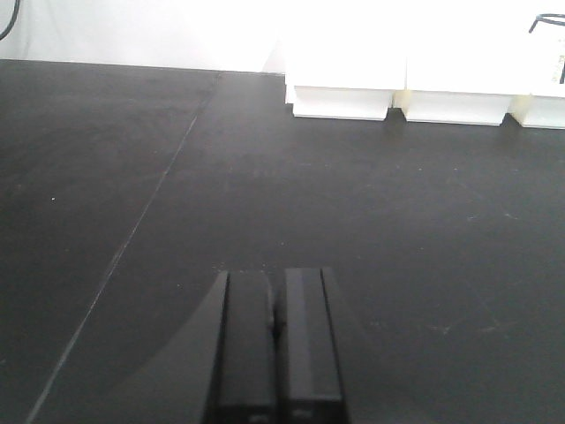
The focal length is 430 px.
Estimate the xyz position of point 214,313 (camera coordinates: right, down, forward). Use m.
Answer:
(-0.013, 0.026, 0.092)

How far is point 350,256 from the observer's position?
0.363 meters

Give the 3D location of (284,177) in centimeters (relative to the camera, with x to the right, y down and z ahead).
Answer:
(1.1, -1.5, 46.8)

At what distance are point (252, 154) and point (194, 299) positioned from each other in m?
0.231

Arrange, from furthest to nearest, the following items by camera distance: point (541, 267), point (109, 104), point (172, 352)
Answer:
1. point (109, 104)
2. point (541, 267)
3. point (172, 352)

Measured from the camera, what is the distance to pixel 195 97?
660 millimetres

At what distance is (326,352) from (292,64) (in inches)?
20.89

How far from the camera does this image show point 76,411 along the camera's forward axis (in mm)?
242

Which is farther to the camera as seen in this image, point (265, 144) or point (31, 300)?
point (265, 144)

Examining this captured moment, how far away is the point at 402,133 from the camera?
0.576 metres

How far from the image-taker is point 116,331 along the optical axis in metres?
0.288

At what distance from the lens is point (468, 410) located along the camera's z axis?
0.253m

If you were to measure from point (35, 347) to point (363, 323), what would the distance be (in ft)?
0.697

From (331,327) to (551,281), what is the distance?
1.107ft

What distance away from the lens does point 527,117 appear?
0.593 m

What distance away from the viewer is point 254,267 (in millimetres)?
346

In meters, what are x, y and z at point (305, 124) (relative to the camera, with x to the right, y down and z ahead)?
(0.043, -0.091, 0.591)

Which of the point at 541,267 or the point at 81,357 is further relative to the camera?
the point at 541,267

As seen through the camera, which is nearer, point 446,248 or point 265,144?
point 446,248

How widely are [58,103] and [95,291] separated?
1.312 ft

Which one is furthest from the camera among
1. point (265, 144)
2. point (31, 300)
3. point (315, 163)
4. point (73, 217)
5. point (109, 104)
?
point (109, 104)

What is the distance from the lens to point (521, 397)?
26.2 cm

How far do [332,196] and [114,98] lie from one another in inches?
15.15
